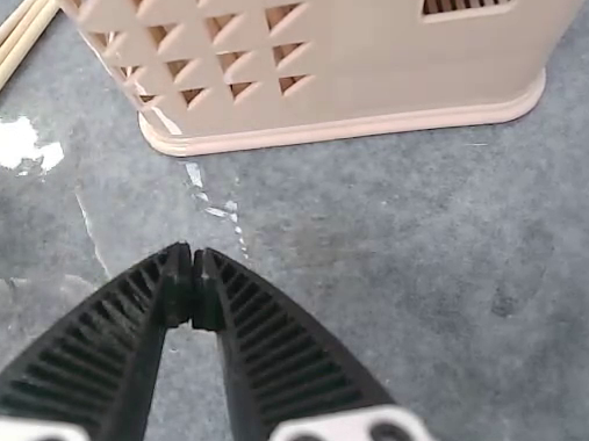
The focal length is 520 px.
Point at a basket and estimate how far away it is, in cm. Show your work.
Pixel: (316, 26)
Endpoints: (78, 26), (567, 26)
Size in the image = 567 - 78 = 489 px
Physical size ~ 13.0 cm
Depth = focal length * physical size / size in the image = 520 * 13.0 / 489 = 13.8 cm
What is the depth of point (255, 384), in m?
0.085
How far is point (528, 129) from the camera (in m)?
0.178
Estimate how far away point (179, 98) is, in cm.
16.6
